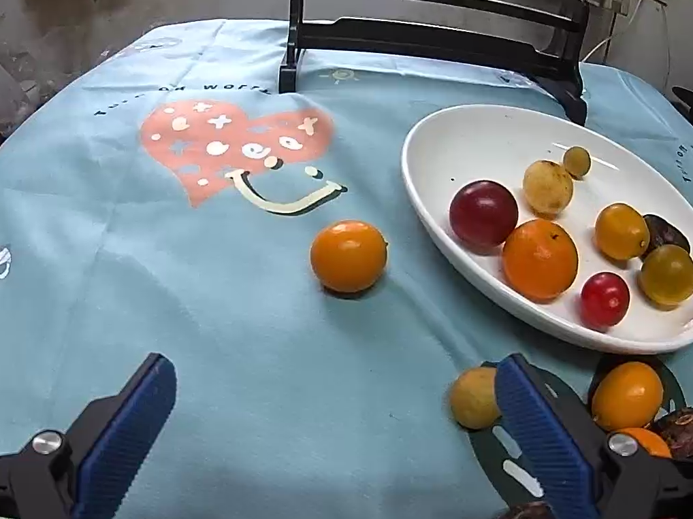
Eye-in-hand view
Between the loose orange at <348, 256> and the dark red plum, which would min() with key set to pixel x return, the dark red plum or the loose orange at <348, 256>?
The loose orange

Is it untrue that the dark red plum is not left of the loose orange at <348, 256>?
No

